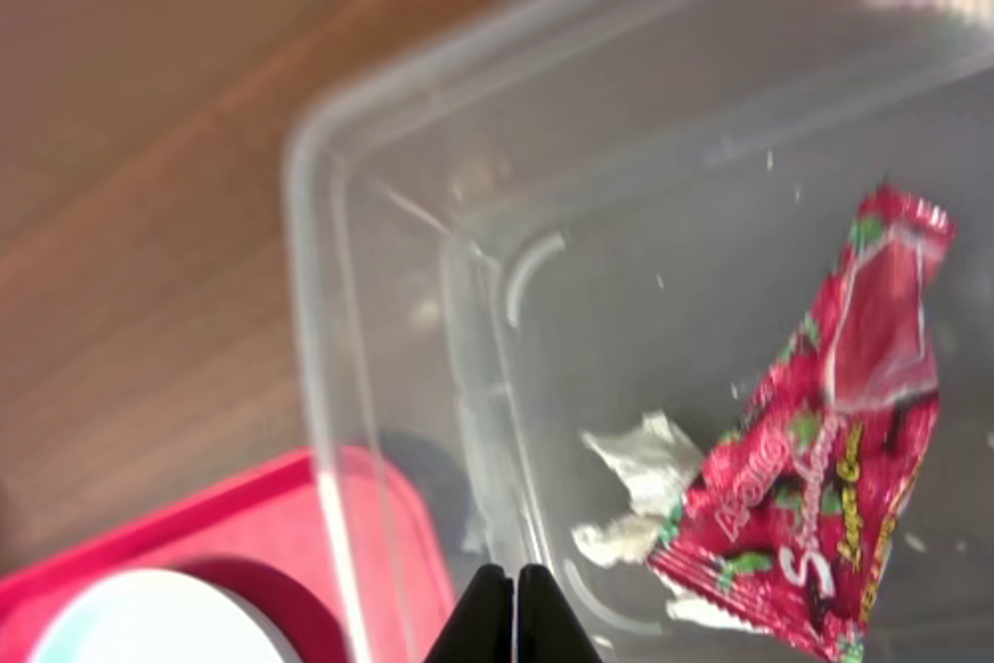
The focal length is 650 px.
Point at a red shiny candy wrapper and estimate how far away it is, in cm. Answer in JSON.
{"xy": [771, 546], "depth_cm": 16.6}
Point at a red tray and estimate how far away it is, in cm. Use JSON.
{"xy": [242, 536], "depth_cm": 28.1}
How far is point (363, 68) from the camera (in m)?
0.294
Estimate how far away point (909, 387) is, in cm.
16.9
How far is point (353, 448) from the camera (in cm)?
25.8
